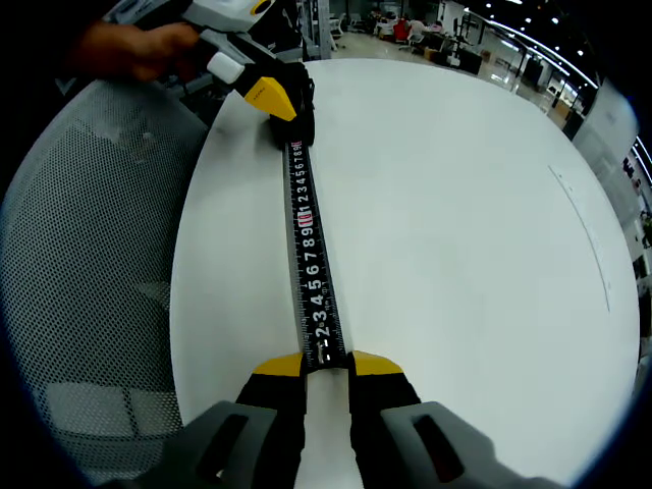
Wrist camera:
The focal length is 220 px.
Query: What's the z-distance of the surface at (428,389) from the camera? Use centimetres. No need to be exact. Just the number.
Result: 11
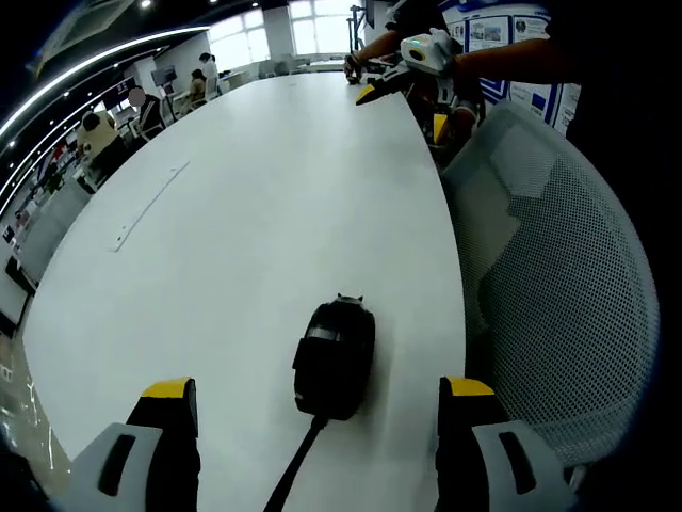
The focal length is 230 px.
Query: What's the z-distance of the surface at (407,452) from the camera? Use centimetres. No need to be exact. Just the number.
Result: 14
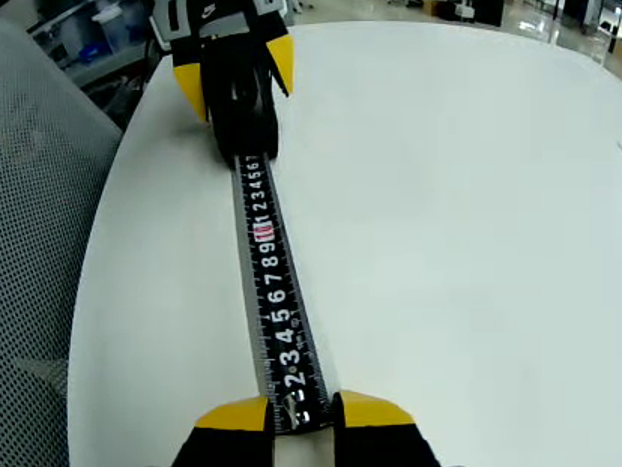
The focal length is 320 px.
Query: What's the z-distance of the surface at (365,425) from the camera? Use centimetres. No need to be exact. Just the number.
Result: 8
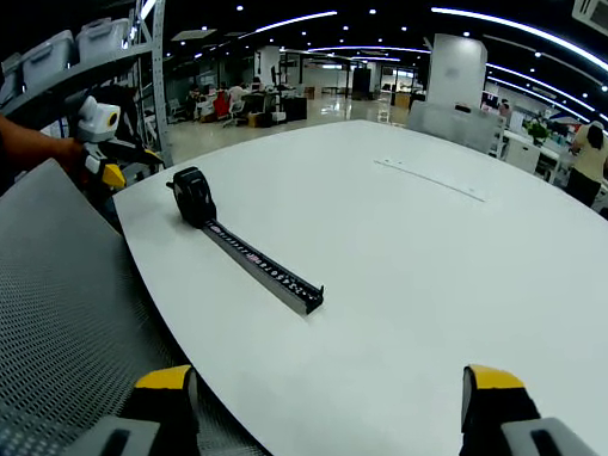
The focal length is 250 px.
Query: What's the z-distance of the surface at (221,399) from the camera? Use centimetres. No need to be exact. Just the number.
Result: 16
